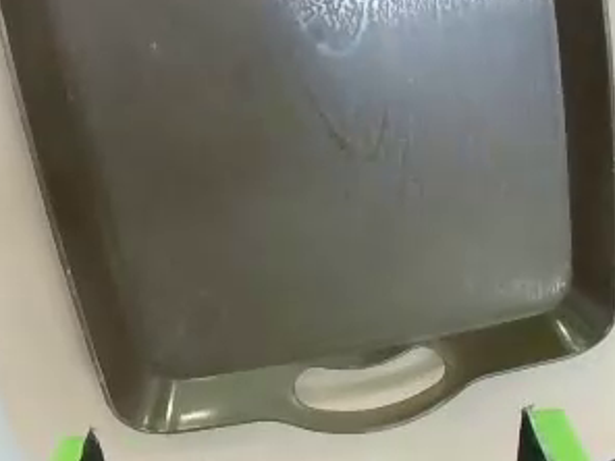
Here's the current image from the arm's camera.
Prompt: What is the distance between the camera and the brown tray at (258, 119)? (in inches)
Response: Roughly 14.5 inches from the viewpoint.

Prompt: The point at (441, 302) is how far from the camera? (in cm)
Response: About 41.3 centimeters from the camera.

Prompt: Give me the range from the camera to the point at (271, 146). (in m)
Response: 0.375 meters, roughly.

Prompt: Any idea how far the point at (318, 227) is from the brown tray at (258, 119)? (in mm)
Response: It's about 65 millimeters.

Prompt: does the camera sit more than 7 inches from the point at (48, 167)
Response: Yes

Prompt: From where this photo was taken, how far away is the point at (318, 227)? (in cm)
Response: I'd estimate 39.2 centimeters.

